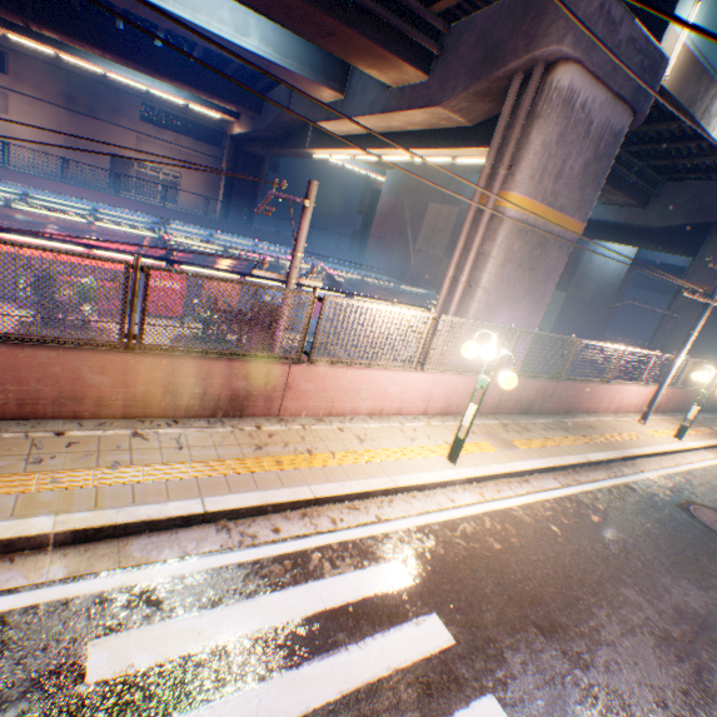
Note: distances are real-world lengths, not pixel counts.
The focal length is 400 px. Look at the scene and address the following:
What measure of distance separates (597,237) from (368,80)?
15.5 meters

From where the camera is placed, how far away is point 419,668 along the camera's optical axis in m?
3.72

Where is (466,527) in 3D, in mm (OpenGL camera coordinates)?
(1583, -2496, -5879)

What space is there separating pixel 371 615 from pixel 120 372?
4303mm

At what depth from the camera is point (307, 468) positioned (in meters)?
5.79

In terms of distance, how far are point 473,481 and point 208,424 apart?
14.9 feet

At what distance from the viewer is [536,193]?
9.79 metres

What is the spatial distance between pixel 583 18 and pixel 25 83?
44.8 metres

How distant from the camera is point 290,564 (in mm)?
4408

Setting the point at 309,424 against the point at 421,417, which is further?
the point at 421,417

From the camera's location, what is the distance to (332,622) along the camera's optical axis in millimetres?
3912

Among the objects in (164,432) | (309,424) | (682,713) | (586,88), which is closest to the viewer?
(682,713)

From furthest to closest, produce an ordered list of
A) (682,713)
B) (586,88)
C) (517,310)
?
(517,310) → (586,88) → (682,713)

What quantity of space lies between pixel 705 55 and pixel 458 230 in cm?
1319

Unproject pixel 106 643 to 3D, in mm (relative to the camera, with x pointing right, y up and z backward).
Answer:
(-2032, -2307, -3208)

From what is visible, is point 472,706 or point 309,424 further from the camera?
point 309,424

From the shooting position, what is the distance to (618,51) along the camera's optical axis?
9.14m

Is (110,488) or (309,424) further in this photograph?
(309,424)

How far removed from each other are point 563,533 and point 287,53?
1690 centimetres

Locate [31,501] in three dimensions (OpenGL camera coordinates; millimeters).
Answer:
(-3283, -1438, -4004)

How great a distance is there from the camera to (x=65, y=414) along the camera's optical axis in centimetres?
523

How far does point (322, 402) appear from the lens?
283 inches

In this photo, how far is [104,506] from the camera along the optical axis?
165 inches
